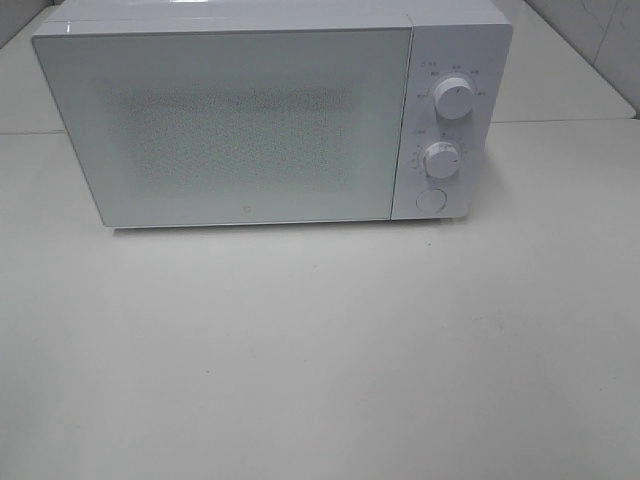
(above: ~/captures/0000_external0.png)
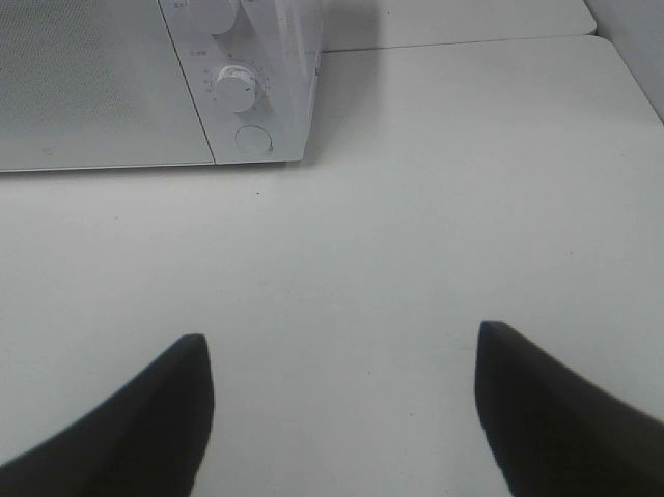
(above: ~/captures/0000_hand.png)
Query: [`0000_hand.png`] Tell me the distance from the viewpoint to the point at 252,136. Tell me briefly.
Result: Somewhere near 50.0 cm.
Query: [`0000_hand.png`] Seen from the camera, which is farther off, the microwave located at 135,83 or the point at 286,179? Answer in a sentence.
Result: The point at 286,179 lies farther out.
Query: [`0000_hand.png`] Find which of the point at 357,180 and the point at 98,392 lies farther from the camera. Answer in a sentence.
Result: That's the point at 357,180.
